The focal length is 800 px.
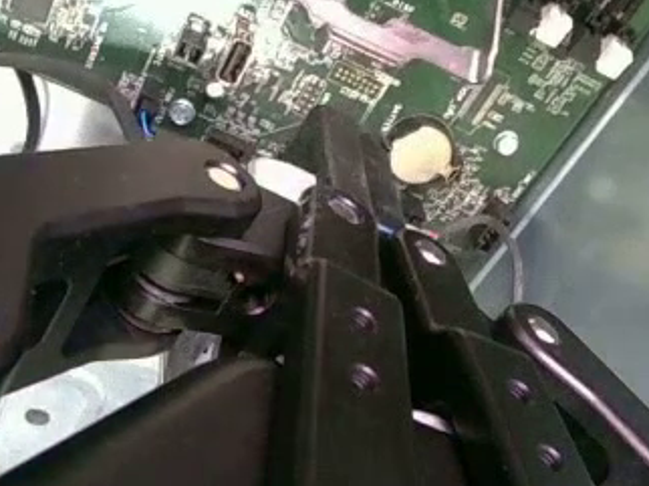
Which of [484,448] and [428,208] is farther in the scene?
[428,208]

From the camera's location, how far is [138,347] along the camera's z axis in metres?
0.108

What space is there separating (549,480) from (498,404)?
11mm

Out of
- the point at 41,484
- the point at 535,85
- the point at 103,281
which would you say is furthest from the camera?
the point at 535,85

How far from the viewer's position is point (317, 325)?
88 millimetres

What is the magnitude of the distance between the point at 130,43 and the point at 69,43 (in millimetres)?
18

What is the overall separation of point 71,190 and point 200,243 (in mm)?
26

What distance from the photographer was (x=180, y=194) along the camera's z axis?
0.341 ft

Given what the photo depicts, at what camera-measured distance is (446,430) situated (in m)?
0.096

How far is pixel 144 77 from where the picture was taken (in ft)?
0.778

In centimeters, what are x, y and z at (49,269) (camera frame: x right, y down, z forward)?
(-3.0, 0.3, 8.7)

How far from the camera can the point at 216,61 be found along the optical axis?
0.746 ft

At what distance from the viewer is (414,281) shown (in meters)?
0.123

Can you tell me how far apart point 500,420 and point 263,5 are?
0.166 m

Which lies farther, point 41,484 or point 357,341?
point 357,341

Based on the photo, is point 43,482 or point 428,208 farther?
point 428,208

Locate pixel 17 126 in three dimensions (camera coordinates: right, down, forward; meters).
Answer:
(-0.102, -0.039, 0.258)

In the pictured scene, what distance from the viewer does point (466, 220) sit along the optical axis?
0.254m

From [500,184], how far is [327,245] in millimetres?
162

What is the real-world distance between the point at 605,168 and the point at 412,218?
0.060m

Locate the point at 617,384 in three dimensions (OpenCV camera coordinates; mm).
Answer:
(42, 20, 118)

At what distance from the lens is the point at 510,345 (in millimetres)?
119

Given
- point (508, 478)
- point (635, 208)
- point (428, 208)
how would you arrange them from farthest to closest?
point (428, 208), point (635, 208), point (508, 478)
